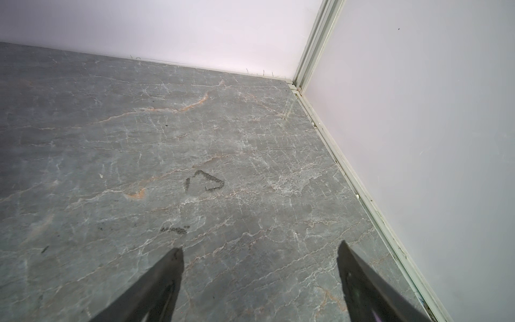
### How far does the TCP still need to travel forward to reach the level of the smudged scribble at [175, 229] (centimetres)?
7.9

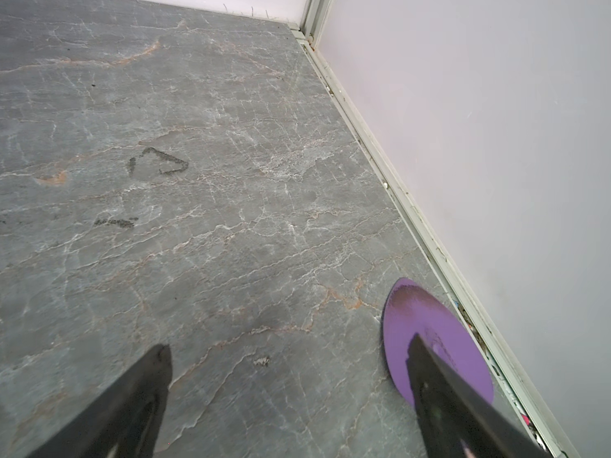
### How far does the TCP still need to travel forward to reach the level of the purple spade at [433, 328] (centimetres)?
8.7

